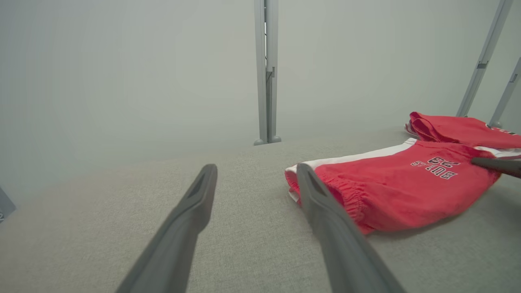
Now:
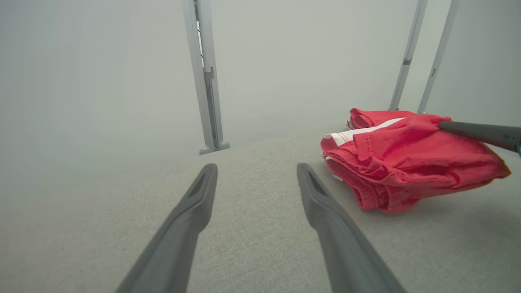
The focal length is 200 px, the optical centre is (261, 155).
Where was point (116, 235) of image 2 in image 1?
hidden
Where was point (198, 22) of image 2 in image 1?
[265, 24]
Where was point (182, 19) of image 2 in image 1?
[252, 24]
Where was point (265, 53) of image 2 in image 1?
[325, 54]
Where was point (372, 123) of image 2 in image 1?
[432, 127]
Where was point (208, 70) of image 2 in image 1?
[270, 69]
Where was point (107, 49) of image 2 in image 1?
[190, 50]
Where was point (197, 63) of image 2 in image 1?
[260, 63]
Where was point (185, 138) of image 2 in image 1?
[243, 130]
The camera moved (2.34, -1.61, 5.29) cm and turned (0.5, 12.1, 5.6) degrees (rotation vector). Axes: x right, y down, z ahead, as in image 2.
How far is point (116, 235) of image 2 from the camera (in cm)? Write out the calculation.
Same point in image 1: hidden, so can't triangulate
Depth ≈ 21.3 cm
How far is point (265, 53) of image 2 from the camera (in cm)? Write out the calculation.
Same point in image 1: (325, 54)
Lens distortion: small
Without the rotation = (325, 54) rotated by (-0.5, -12.1, -5.6) degrees = (271, 56)
Shift in x = 271 - 265 = 6 px, too small to triangulate
Depth ≈ 67.1 cm
